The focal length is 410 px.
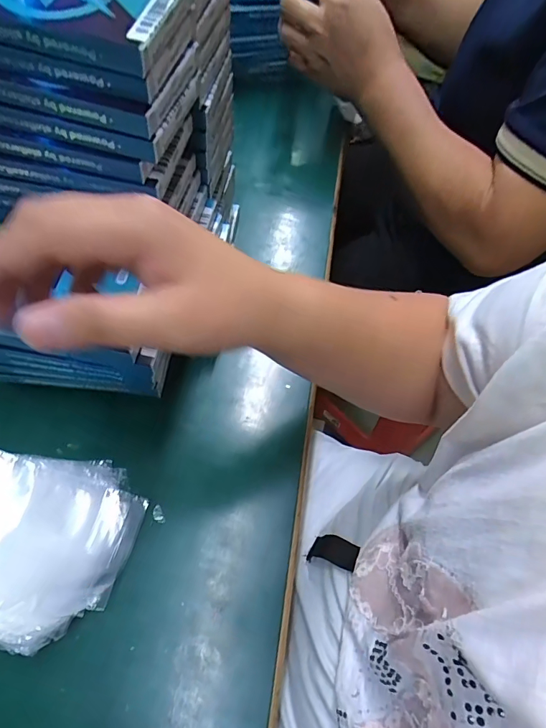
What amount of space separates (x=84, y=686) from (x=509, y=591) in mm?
255

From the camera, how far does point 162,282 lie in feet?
0.584

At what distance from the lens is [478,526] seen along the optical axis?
19.5 cm

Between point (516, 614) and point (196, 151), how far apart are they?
33.7cm

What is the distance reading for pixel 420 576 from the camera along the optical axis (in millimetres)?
220

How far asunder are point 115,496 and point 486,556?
237 mm

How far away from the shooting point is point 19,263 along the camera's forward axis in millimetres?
165

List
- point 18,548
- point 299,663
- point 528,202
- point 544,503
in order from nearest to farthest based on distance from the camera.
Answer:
1. point 544,503
2. point 18,548
3. point 299,663
4. point 528,202

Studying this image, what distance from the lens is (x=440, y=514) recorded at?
0.223 metres

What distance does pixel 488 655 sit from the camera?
0.512 ft

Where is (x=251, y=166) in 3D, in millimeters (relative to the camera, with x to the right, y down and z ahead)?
(-28, -215, 517)

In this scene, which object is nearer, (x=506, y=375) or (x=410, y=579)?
(x=506, y=375)

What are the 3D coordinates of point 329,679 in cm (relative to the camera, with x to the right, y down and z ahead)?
(4.3, 24.0, 27.3)

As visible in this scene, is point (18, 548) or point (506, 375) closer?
point (506, 375)

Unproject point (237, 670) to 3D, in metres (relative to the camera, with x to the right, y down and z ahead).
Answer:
(-0.023, 0.200, 0.233)

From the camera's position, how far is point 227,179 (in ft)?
1.377

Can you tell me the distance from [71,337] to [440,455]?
234 millimetres

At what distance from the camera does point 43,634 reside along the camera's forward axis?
0.213m

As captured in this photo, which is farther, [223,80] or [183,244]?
[223,80]

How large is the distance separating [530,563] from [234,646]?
184 millimetres

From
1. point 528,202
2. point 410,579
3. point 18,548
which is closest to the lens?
point 410,579

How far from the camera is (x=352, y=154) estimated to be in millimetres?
587

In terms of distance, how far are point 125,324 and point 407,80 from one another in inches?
17.01
